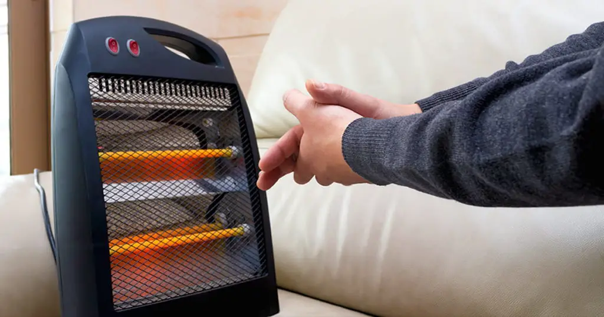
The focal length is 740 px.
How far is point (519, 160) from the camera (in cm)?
57.1
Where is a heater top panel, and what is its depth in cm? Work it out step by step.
Location: (144, 50)
Edges: (66, 42), (228, 61)
Size in the image = √((228 − 66)² + (61 − 42)²) = 163 px
Physical size ≈ 19.4 cm
Depth = focal length × physical size ÷ size in the image = 740 × 19.4 ÷ 163 = 88.1 cm
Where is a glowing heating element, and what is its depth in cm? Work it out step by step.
Location: (178, 240)
Edges: (109, 249), (250, 228)
Size in the image = √((250 − 109)² + (249 − 228)²) = 143 px
Physical size ≈ 17.1 cm
Depth = focal length × physical size ÷ size in the image = 740 × 17.1 ÷ 143 = 88.5 cm
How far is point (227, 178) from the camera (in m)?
0.943
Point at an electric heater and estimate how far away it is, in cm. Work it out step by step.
Location: (156, 178)
Edges: (120, 16), (184, 316)
Size in the image = √((184 − 120)² + (316 − 16)²) = 307 px
Physical size ≈ 36.4 cm
Depth = focal length × physical size ÷ size in the image = 740 × 36.4 ÷ 307 = 87.7 cm
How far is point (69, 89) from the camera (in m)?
0.815
